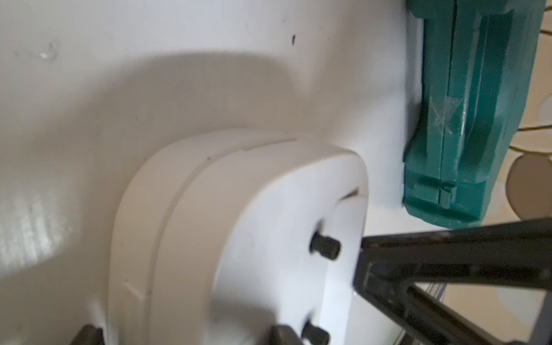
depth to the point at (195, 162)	88mm.
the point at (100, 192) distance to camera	84mm.
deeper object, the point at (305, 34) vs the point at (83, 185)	The point at (305, 34).
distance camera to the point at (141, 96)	86mm.
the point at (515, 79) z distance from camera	297mm.
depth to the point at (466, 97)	260mm.
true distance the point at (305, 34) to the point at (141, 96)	83mm.
